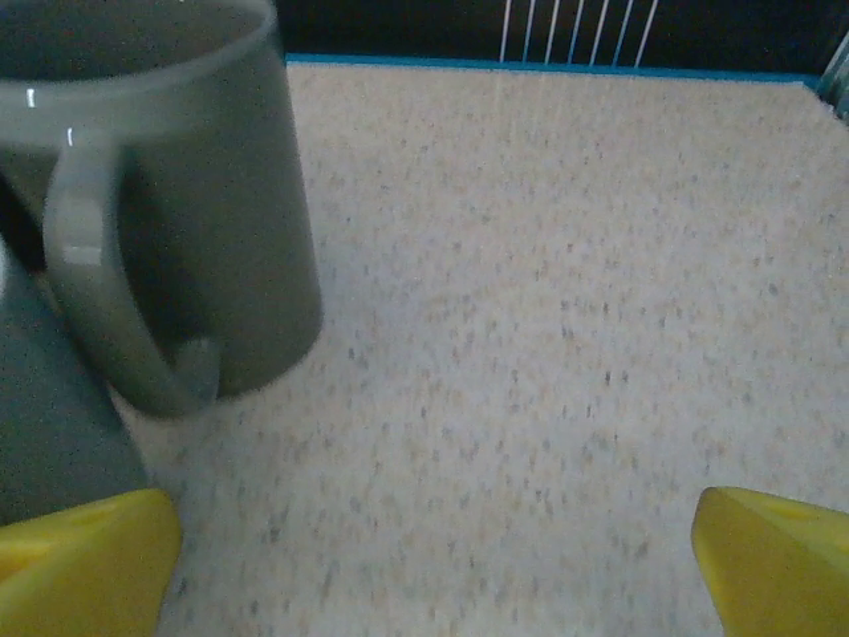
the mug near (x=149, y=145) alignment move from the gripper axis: Left 6.3 centimetres, then up 5.7 centimetres.
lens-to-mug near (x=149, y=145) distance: 11.4 centimetres.
